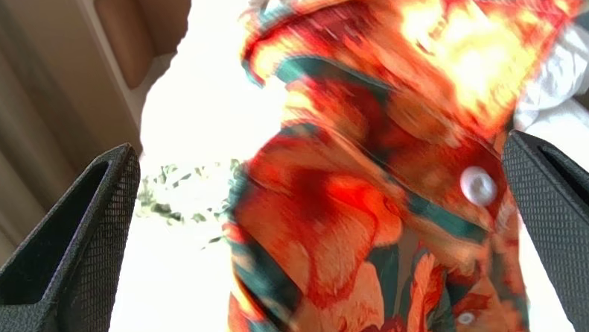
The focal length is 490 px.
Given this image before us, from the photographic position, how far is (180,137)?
48.06 inches

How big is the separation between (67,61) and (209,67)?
105.7 cm

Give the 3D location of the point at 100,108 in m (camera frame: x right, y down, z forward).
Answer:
(-0.822, -0.241, 1.999)

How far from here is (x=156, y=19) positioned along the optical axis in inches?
67.18

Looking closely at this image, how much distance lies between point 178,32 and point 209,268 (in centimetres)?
105.8

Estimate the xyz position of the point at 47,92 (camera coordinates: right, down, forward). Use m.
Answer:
(-0.992, -0.292, 1.888)

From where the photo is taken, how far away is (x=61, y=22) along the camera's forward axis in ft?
5.85

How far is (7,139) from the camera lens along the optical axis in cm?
162.8

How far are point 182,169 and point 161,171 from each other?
0.08 metres

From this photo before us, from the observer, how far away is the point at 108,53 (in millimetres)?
1461

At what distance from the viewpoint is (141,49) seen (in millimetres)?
1636

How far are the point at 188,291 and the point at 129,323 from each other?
0.400 feet

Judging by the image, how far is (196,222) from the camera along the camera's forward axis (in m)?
1.05

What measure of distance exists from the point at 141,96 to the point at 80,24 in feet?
1.55

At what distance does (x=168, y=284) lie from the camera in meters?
0.97

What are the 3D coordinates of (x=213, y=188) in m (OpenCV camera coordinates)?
(-0.187, 0.051, 1.088)

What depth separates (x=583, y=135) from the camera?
3.375ft
